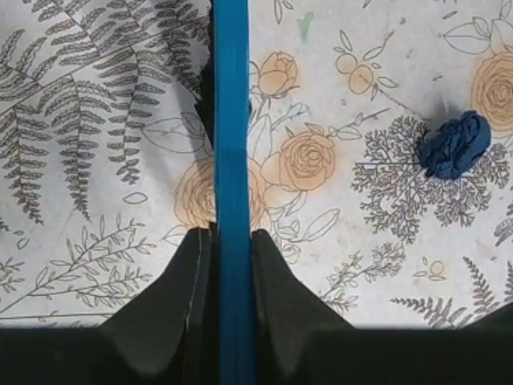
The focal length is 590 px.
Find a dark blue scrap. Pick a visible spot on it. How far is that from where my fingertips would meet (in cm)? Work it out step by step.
Where the fingertips would meet: pixel (233, 235), depth ~ 14.9 cm
Dark blue scrap: pixel (454, 148), depth ~ 26.1 cm
Ahead = object depth - fingertip depth = 26.1 - 14.9 = 11.2 cm
Right of the fingertips ~ 9.7 cm
Down from the fingertips ~ -2.4 cm
Straight-line distance = sqrt(ahead**2 + right**2 + down**2) = sqrt(11.2**2 + 9.7**2 + (-2.4)**2) = 15.0 cm
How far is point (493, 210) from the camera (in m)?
0.292
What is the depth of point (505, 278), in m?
0.302
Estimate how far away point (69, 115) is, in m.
0.225
